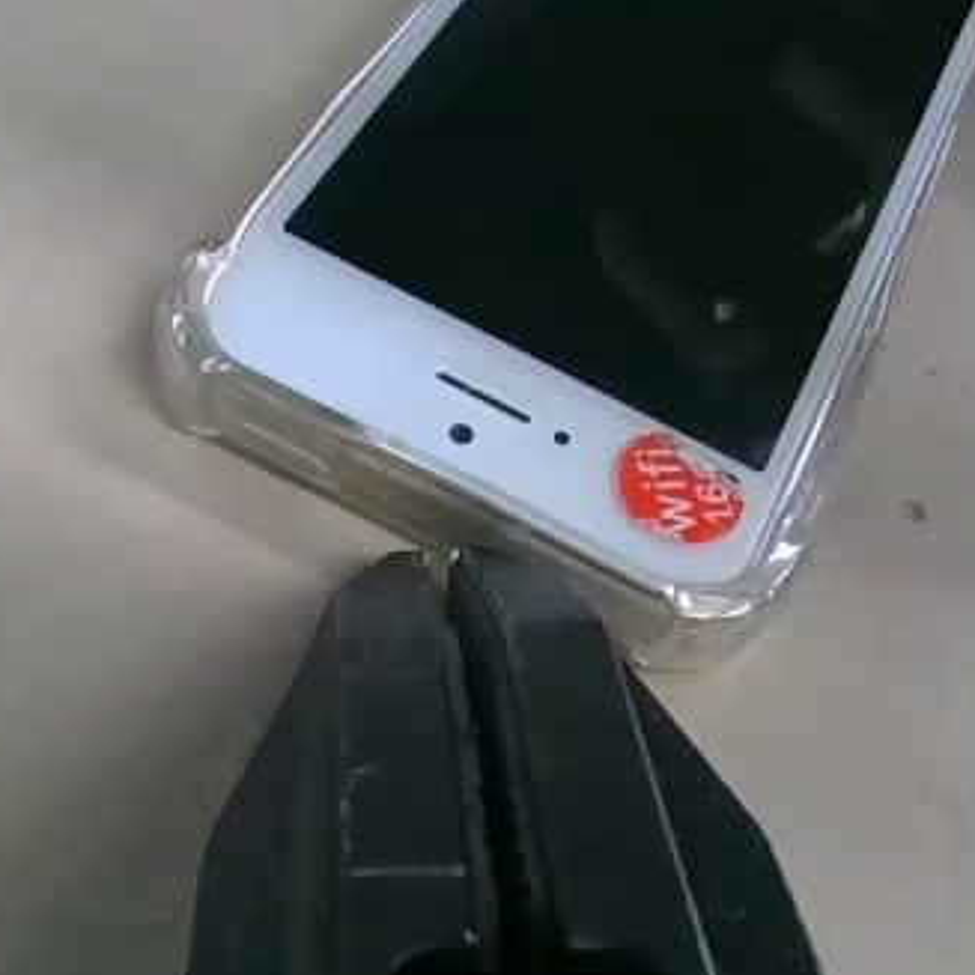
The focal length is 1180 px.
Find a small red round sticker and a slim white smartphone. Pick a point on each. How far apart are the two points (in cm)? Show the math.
Small red round sticker: at (675, 496), depth: about 10.2 cm
Slim white smartphone: at (573, 257), depth: about 11.3 cm
Gap in the image plane: about 2.4 cm
Depth gap = 11.3 - 10.2 = 1.1 cm
Total distance = sqrt(gap in the image plane^2 + depth gap^2) = sqrt(2.4^2 + 1.1^2) = 2.6 cm
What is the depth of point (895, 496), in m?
0.115
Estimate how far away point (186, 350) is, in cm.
10.2
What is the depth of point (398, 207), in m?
0.112
